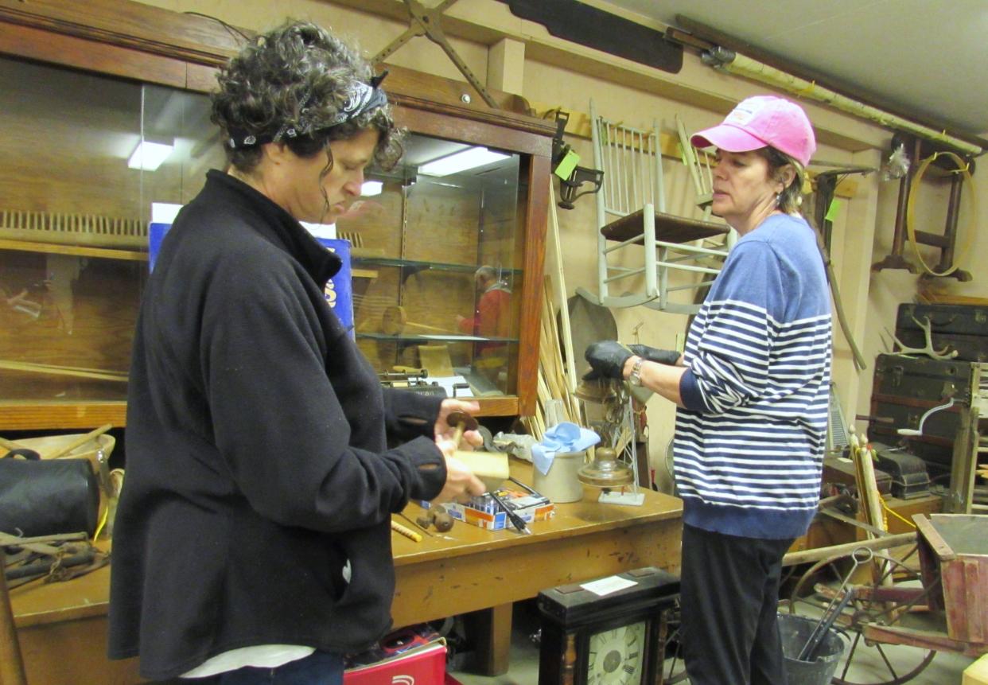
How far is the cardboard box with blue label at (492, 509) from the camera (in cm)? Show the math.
Edge pixels: (444, 506), (555, 514)
True span across the view ≈ 28.8 cm
Span in pixels = √((555 − 444)² + (514 − 506)²) = 111 px
Focal length ≈ 660 px
Depth = focal length × true span / span in pixels = 660 × 28.8 / 111 = 171.2 cm
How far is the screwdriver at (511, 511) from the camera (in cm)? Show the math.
Edge pixels: (490, 493), (530, 533)
True span across the view ≈ 14.4 cm
Span in pixels = √((530 − 490)² + (533 − 493)²) = 57 px
Depth = focal length × true span / span in pixels = 660 × 14.4 / 57 = 166.7 cm
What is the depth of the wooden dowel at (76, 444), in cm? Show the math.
Edge pixels: (52, 458), (110, 425)
True span across the view ≈ 15.7 cm
Span in pixels = √((110 − 52)² + (458 − 425)²) = 67 px
Depth = focal length × true span / span in pixels = 660 × 15.7 / 67 = 154.7 cm
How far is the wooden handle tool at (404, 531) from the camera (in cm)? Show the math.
Edge pixels: (391, 523), (421, 540)
True span across the view ≈ 8.2 cm
Span in pixels = √((421 − 391)² + (540 − 523)²) = 34 px
Depth = focal length × true span / span in pixels = 660 × 8.2 / 34 = 159.2 cm
